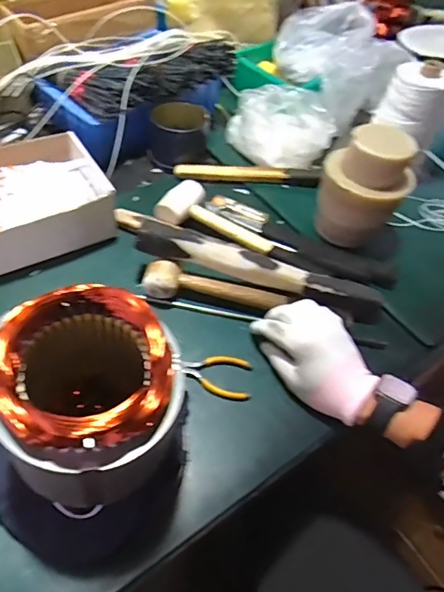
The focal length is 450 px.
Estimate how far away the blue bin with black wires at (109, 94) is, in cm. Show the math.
Endpoints: (35, 100), (236, 57)
Real span ≈ 36.4 cm
Span in pixels = sqrt((236 - 35)^2 + (100 - 57)^2) = 206 px
Distance from the camera = focal length * real span / span in pixels = 450 * 36.4 / 206 = 79.5 cm
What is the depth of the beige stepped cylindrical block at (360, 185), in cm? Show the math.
Endpoints: (406, 132), (320, 236)
Real span ≈ 18.2 cm
Span in pixels = sqrt((406 - 320)^2 + (236 - 132)^2) = 135 px
Distance from the camera = focal length * real span / span in pixels = 450 * 18.2 / 135 = 60.7 cm
